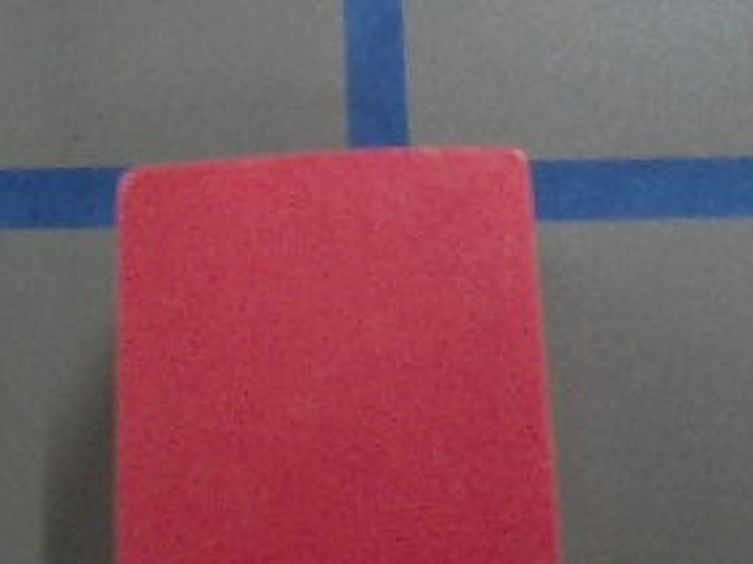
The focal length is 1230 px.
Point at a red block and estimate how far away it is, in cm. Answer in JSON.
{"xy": [333, 413], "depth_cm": 14.4}
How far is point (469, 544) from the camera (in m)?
0.139
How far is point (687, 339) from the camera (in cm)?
19.0
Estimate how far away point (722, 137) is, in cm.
19.8
